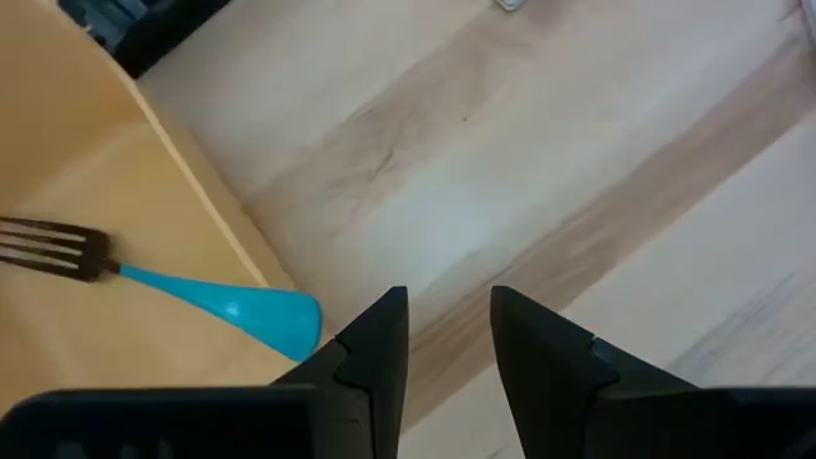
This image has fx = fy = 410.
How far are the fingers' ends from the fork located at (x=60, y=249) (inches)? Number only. 8.0
